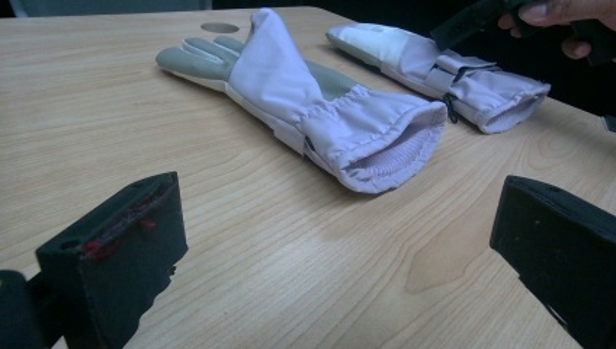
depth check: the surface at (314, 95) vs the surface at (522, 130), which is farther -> The surface at (522, 130)
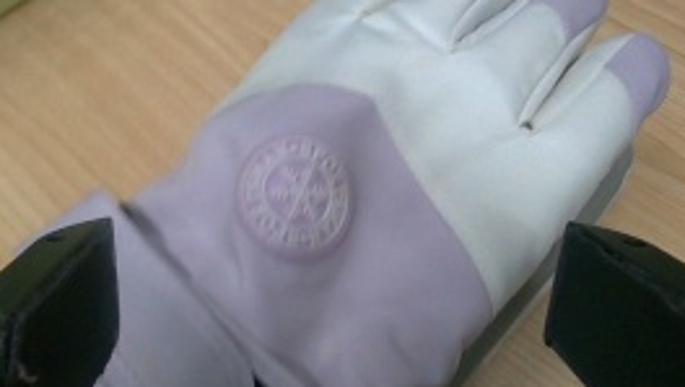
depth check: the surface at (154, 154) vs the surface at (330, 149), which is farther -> The surface at (154, 154)
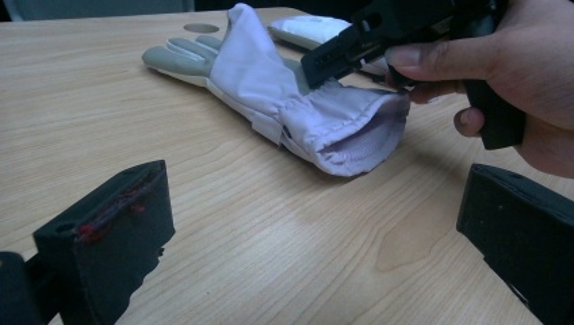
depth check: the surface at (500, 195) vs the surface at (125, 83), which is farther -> The surface at (125, 83)
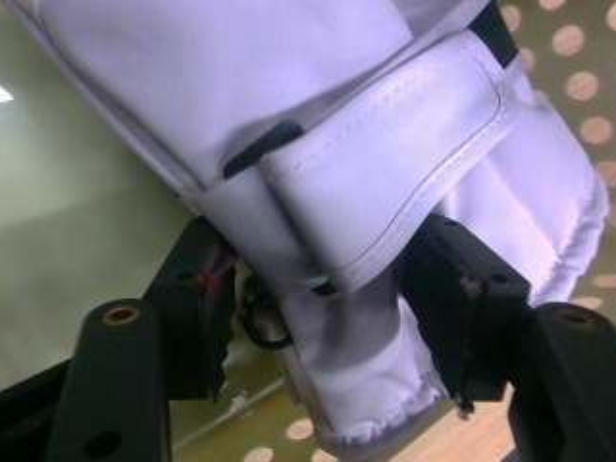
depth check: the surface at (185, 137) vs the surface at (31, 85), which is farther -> The surface at (31, 85)
